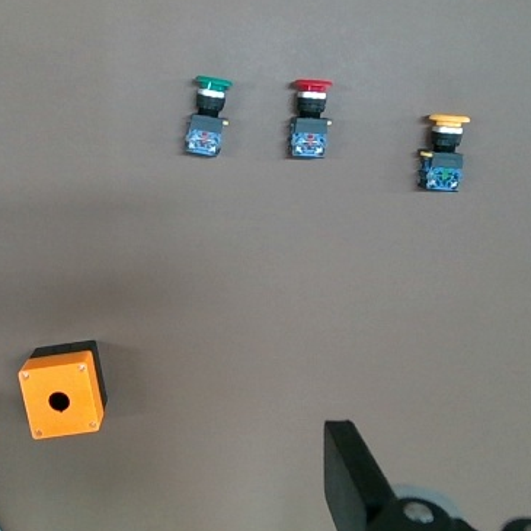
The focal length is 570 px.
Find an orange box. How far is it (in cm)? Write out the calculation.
Location: (61, 378)
Edges: (55, 345), (71, 434)
Apparent size = sqrt((71 - 55)**2 + (434 - 345)**2) = 90 px
Actual size ~ 9.7 cm
Distance = focal length * actual size / apparent size = 570 * 9.7 / 90 = 61.4 cm
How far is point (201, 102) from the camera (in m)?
0.57
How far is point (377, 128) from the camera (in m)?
0.59
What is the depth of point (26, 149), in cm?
59.8
